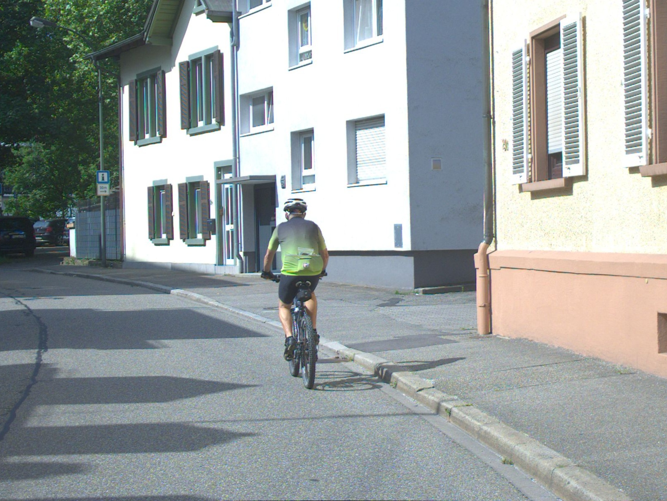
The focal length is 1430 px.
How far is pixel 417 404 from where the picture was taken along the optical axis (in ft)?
40.3

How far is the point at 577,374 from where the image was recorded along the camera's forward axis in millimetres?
12447

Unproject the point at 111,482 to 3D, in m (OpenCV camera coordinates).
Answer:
(-1.33, 1.37, 8.55)

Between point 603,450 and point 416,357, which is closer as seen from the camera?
point 603,450

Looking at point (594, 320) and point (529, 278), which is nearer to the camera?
point (594, 320)

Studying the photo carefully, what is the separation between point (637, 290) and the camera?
12.2m

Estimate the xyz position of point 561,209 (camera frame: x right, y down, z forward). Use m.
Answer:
(2.34, -0.42, 14.64)

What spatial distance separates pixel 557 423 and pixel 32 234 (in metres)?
51.0

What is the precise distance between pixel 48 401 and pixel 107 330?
25.9 feet

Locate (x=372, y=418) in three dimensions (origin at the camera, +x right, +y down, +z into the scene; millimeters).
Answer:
(314, 1321, 11344)

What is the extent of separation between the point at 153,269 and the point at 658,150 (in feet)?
98.4

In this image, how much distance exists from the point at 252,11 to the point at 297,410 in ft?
82.0

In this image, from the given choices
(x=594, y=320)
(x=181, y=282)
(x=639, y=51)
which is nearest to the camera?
(x=639, y=51)

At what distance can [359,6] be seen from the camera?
1190 inches

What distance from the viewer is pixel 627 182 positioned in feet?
41.4

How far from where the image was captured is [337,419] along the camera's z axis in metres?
11.3

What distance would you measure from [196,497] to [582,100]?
702cm

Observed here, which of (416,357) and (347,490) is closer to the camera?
(347,490)

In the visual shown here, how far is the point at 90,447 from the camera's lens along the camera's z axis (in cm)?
989

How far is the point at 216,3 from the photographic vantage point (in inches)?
1404

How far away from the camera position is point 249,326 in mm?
21170

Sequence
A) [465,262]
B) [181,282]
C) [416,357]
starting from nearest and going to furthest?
[416,357], [465,262], [181,282]

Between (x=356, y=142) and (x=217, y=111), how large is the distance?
8.65 m
